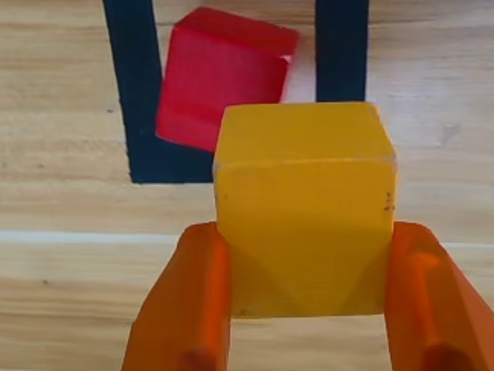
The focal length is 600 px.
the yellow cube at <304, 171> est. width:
38 mm
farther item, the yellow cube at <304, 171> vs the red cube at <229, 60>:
The red cube
